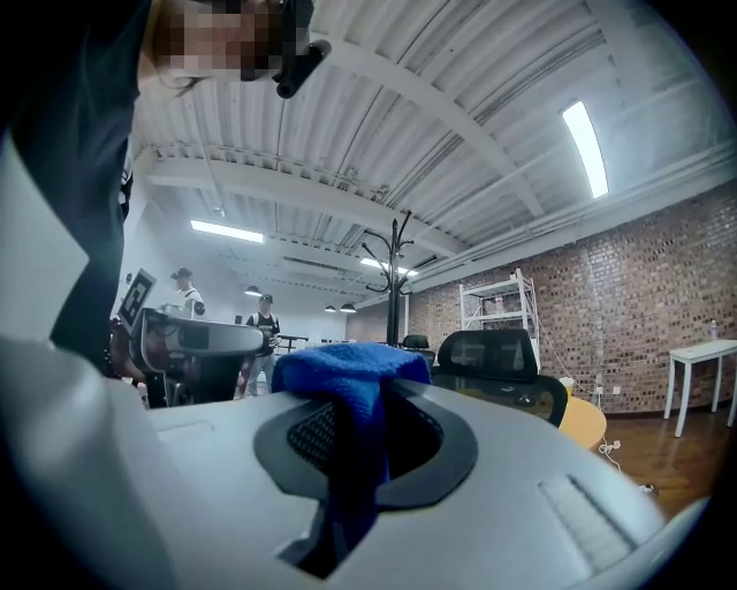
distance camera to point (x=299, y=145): 144 centimeters.
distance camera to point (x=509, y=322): 209 centimeters.
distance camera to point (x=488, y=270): 255 centimeters.
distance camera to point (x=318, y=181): 191 centimeters.
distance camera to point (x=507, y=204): 178 centimeters.
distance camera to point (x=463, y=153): 135 centimeters.
